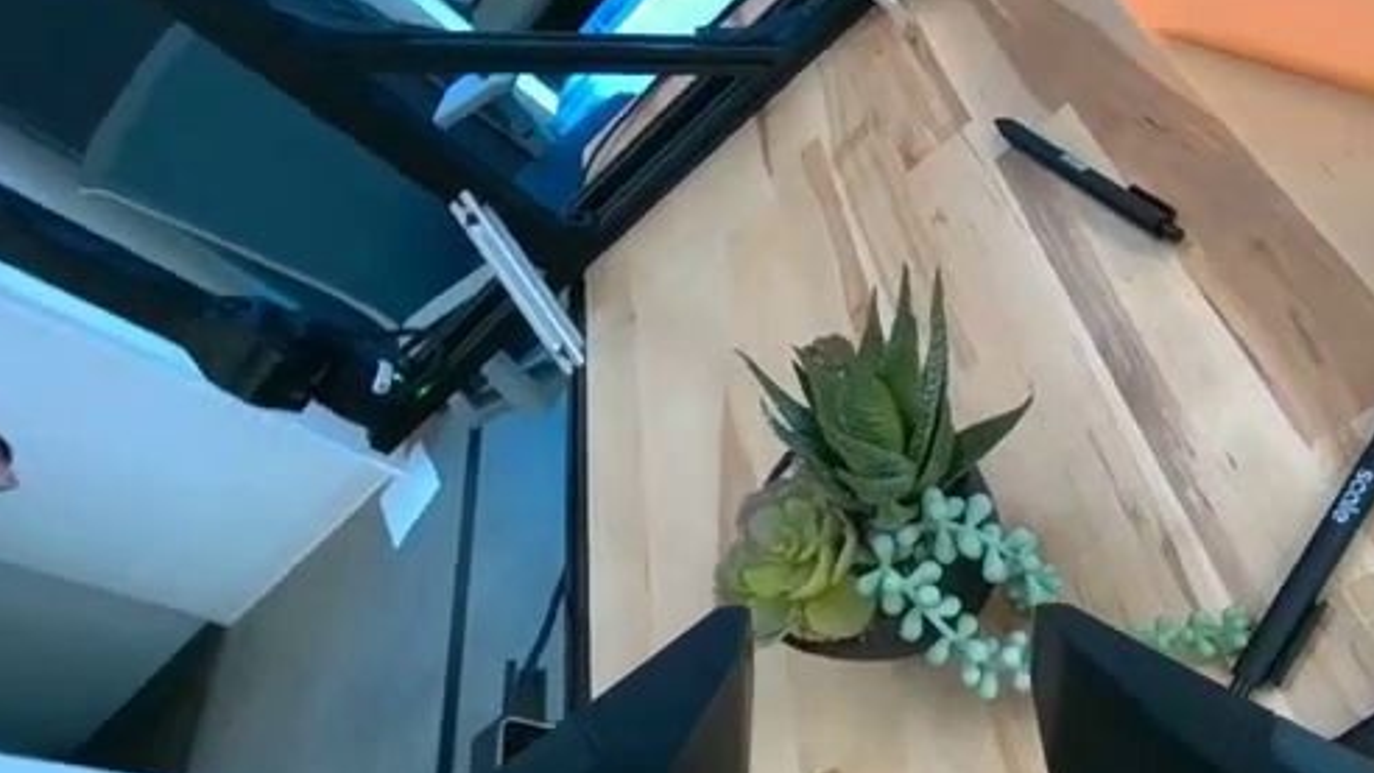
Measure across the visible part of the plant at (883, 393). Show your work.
Physical size ≈ 6.2 cm
Edge pixels: (795, 458), (947, 348)
Size in the image = √((947 - 795)² + (458 - 348)²) = 188 px
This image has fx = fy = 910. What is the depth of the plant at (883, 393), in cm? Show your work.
Distance from the camera = focal length × physical size / size in the image = 910 × 6.2 / 188 = 30.0 cm
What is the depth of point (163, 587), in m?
3.237
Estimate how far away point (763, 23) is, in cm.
63.8
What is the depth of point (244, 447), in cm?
289.7
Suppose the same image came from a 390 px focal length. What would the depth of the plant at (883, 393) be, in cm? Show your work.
Distance from the camera = focal length × physical size / size in the image = 390 × 6.2 / 188 = 12.9 cm
